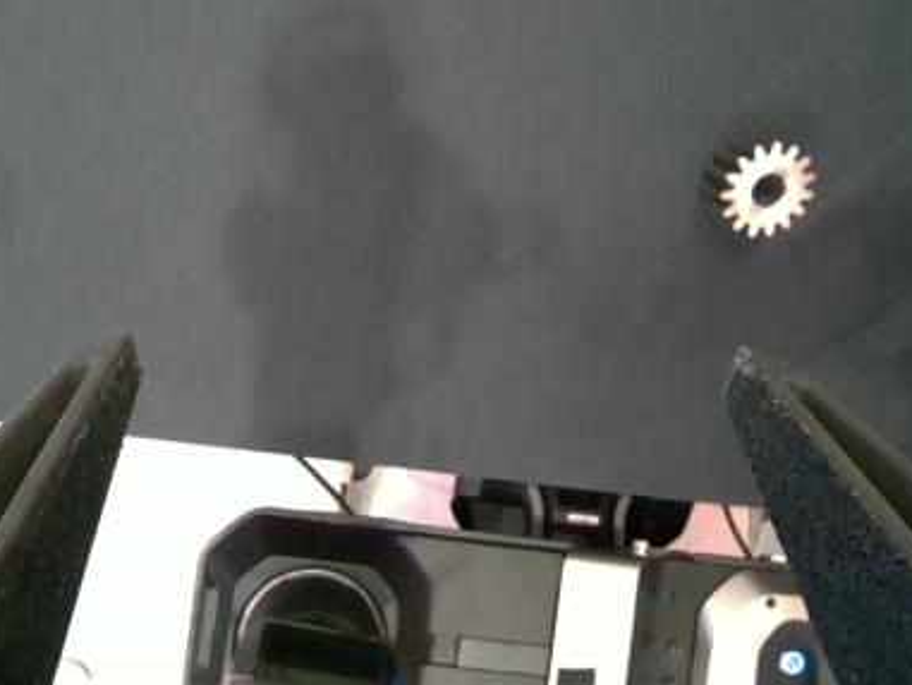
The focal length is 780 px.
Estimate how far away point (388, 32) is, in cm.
34.2
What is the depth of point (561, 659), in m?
0.500
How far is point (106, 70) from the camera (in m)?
0.347
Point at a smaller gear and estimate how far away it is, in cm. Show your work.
Position in the image: (760, 176)
Opposite edges: (755, 148), (770, 235)
Span in pixels = sqrt((770 - 755)^2 + (235 - 148)^2) = 88 px
Real span ≈ 4.1 cm
Distance from the camera = focal length * real span / span in pixels = 780 * 4.1 / 88 = 36.3 cm
